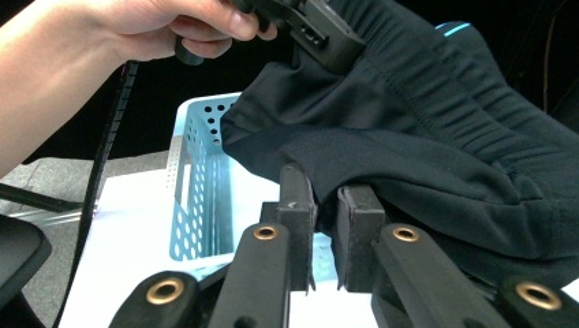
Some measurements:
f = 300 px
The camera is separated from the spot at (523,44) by 99.7 cm.
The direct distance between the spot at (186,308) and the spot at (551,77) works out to 137.7 cm.
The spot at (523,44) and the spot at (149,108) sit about 129.4 cm from each other.
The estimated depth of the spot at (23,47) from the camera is 20.3 cm.
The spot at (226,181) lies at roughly 35.9 cm from the camera.
